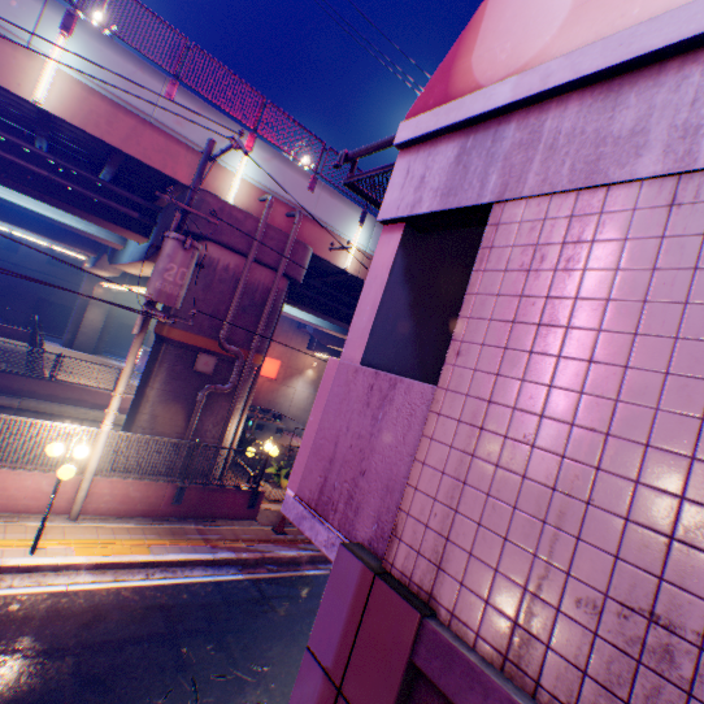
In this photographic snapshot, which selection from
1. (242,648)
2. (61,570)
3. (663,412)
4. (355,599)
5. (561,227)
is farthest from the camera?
(61,570)

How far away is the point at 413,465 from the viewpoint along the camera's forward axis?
7.43 ft

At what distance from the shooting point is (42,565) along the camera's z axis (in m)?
8.49

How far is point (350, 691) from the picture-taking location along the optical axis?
2023 millimetres

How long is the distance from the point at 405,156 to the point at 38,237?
122 ft

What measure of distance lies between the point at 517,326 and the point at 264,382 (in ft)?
107

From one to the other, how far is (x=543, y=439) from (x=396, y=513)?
96cm

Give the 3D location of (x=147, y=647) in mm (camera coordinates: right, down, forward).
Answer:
(-3517, 5121, 7390)

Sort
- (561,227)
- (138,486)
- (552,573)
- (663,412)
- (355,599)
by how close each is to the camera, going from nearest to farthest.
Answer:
1. (663,412)
2. (552,573)
3. (561,227)
4. (355,599)
5. (138,486)

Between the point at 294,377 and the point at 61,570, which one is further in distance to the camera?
the point at 294,377

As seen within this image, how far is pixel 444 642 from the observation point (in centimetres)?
175

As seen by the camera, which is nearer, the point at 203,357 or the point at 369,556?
the point at 369,556

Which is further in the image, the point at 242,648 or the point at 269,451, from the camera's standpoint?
the point at 269,451

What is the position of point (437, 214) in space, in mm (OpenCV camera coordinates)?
(574, -912, 2745)

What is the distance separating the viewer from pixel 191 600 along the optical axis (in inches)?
354

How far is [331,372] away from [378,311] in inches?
23.4

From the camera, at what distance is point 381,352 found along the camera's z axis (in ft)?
10.1

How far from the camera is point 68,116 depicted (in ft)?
36.6

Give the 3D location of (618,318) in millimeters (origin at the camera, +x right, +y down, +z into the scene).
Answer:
(1108, -137, 1661)

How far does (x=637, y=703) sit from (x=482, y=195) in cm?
236

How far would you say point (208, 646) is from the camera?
7825 millimetres

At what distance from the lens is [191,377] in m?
13.2

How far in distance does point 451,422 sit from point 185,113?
14.0m
